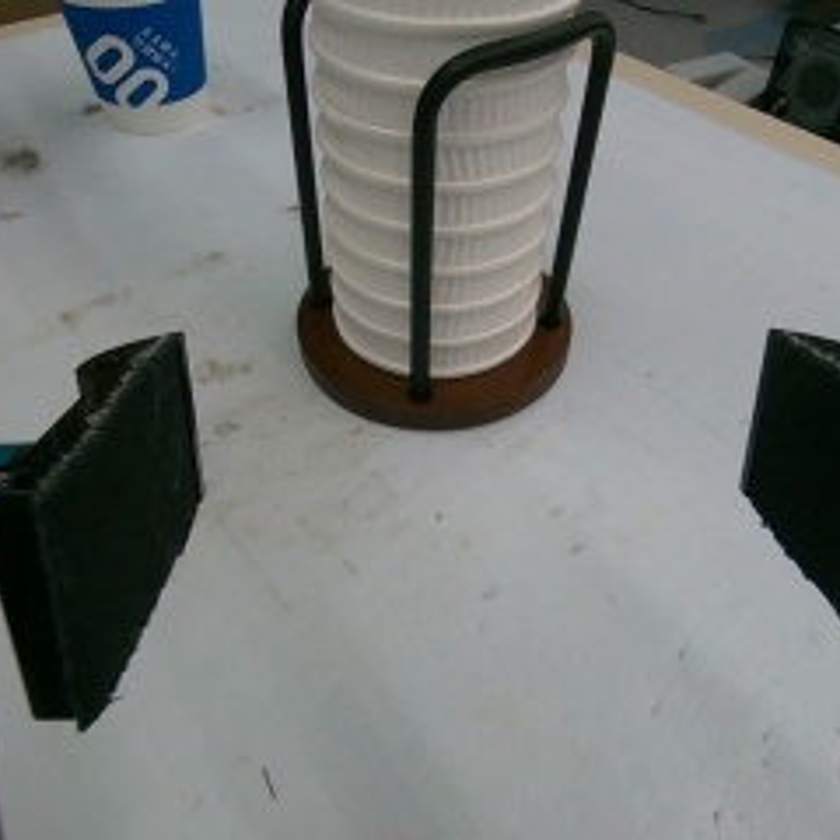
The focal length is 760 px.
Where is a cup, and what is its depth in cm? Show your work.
Pixel: (138, 36)
Opposite edges: (85, 66), (204, 66)
Size in the image = 204 − 85 = 119 px
Physical size ≈ 6.1 cm
Depth = focal length × physical size / size in the image = 760 × 6.1 / 119 = 39.0 cm
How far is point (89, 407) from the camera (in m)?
0.084
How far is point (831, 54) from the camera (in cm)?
134.0
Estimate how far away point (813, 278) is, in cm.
33.6
